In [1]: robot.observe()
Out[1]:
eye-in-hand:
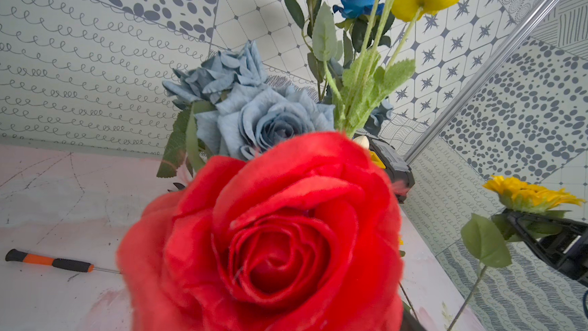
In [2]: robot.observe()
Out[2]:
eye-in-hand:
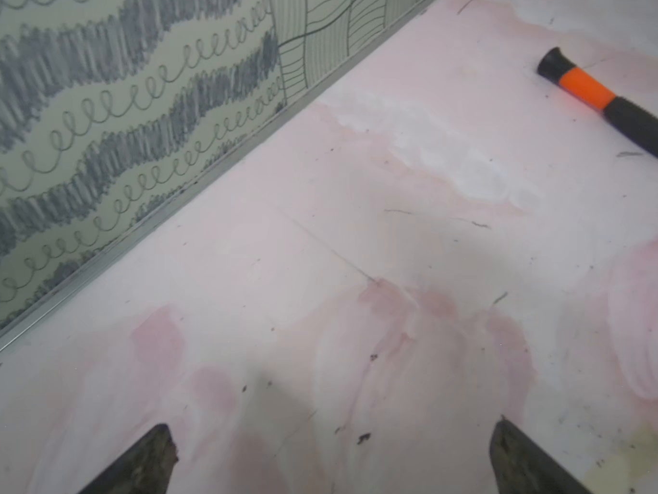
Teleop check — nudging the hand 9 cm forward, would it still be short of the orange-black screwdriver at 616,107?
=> Yes
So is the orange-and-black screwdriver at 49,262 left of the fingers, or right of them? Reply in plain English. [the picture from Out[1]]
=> The side of the gripper that the orange-and-black screwdriver at 49,262 is on is the left.
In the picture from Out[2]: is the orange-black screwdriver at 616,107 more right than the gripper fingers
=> Yes
